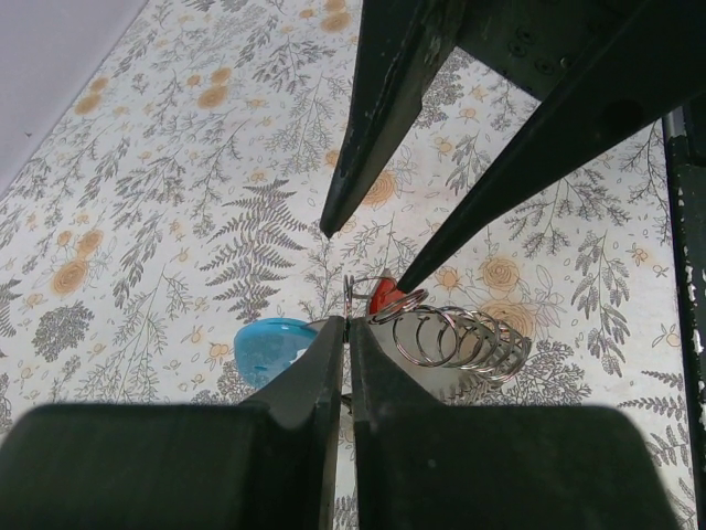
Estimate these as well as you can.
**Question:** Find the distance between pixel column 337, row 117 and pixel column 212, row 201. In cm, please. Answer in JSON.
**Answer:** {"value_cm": 15}

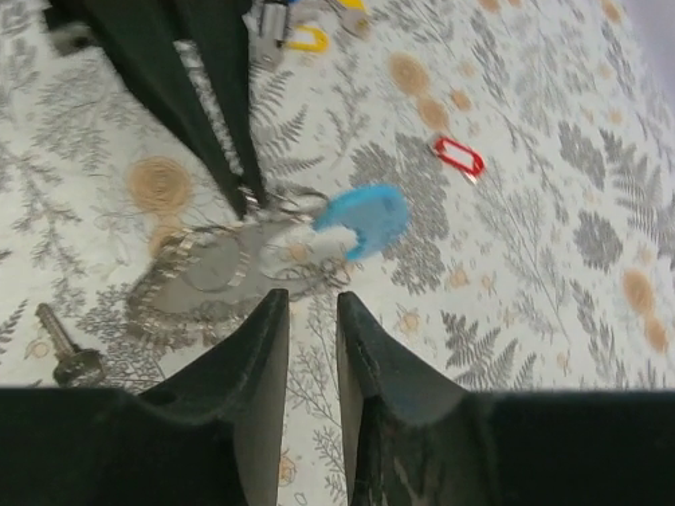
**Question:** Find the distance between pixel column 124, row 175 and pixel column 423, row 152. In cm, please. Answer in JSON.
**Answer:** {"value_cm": 23}

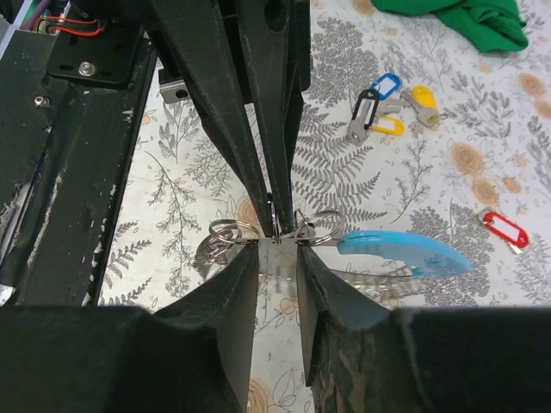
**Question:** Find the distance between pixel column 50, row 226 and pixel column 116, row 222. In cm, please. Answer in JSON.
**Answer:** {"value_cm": 5}

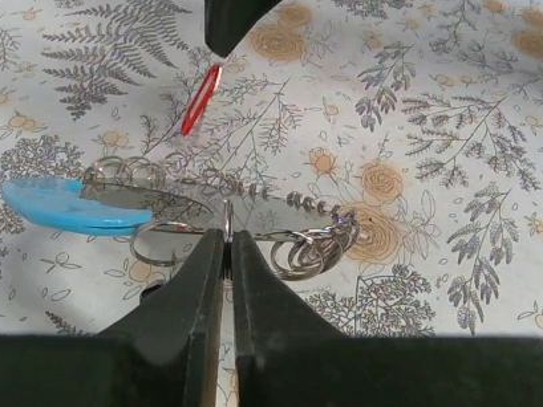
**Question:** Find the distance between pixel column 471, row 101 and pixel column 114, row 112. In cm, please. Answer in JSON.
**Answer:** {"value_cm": 25}

